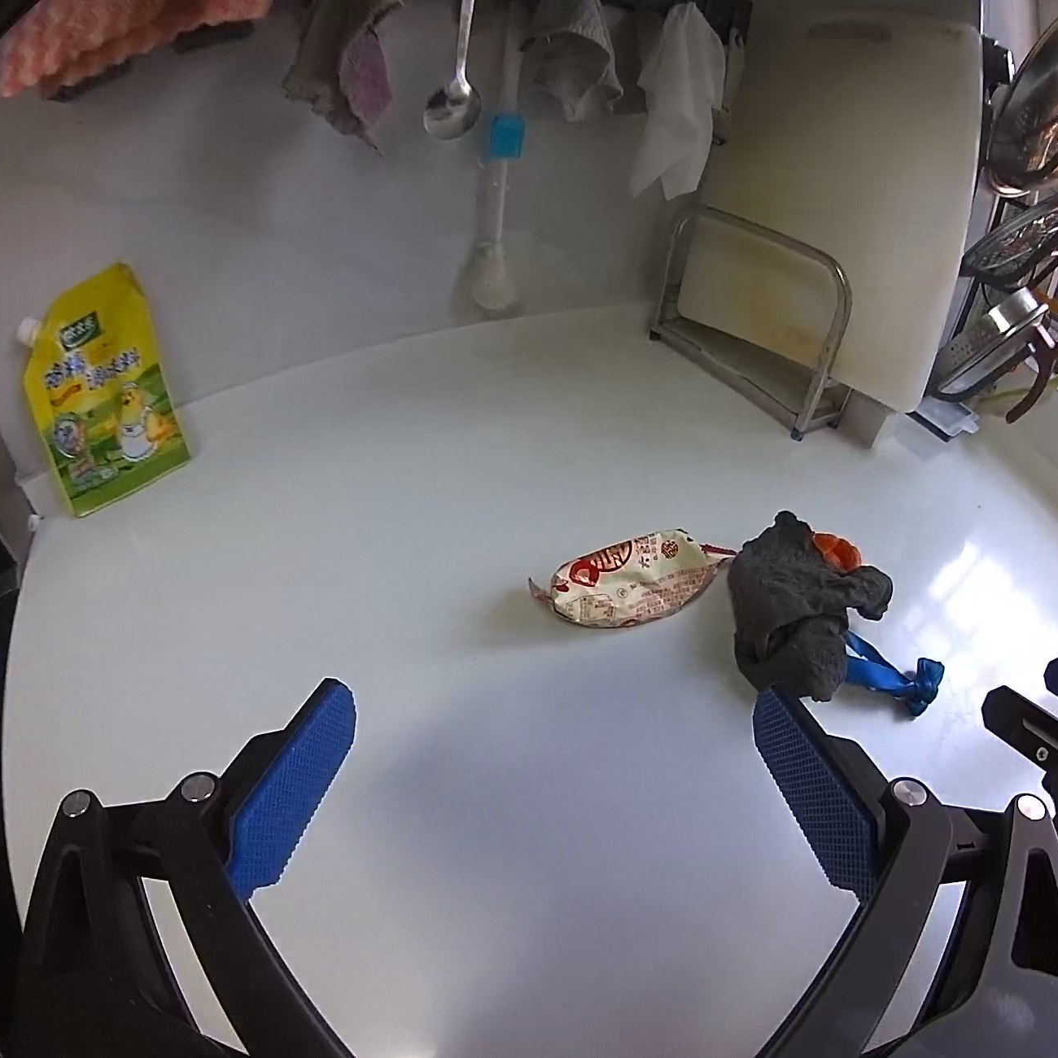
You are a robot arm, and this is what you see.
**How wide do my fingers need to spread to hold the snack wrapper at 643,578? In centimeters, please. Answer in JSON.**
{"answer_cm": 4.4}

